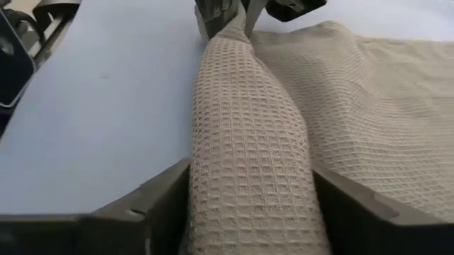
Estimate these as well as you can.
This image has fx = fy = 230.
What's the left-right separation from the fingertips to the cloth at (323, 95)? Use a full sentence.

The left/right gap between the gripper fingers and the cloth at (323, 95) measures 0.053 metres right.

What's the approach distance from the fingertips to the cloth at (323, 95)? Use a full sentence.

The gripper's remaining advance to be level with the cloth at (323, 95) is 0.054 metres.

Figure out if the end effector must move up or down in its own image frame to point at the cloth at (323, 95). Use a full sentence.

In my own camera frame, to point at the cloth at (323, 95) I have to go up.

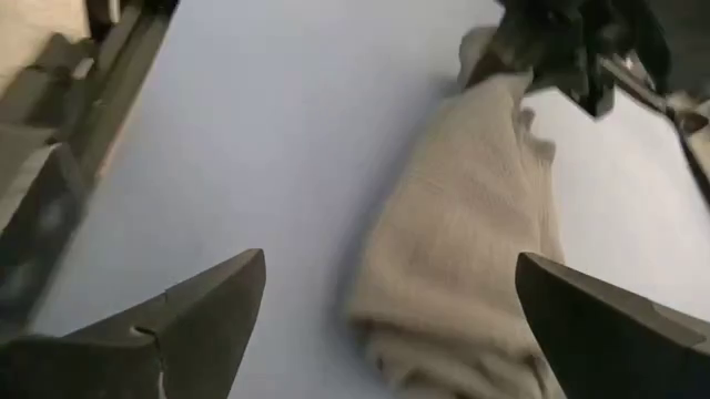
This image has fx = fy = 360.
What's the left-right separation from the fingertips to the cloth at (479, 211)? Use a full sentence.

The left/right gap between the gripper fingers and the cloth at (479, 211) measures 0.052 metres right.

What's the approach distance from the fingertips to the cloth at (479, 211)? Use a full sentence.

The gripper's remaining advance to be level with the cloth at (479, 211) is 0.069 metres.

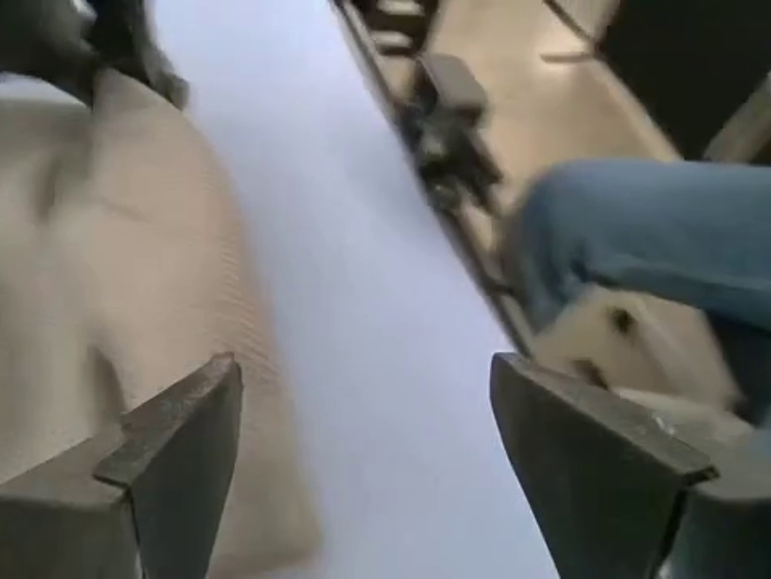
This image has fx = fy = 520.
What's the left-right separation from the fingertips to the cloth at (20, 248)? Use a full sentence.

The left/right gap between the gripper fingers and the cloth at (20, 248) measures 0.136 metres left.

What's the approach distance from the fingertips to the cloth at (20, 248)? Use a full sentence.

The gripper's remaining advance to be level with the cloth at (20, 248) is 0.116 metres.

